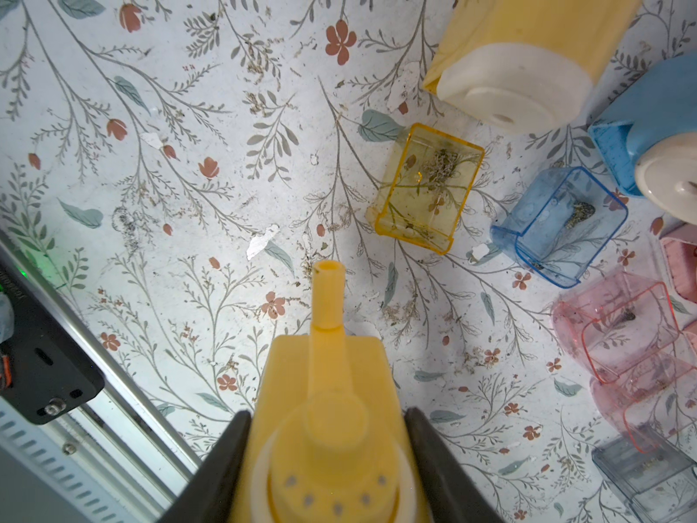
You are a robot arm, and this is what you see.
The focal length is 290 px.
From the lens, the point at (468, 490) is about 0.064 m away.
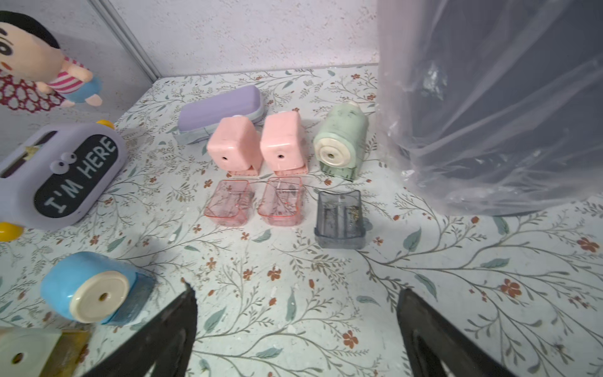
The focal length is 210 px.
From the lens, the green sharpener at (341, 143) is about 0.245 m away.
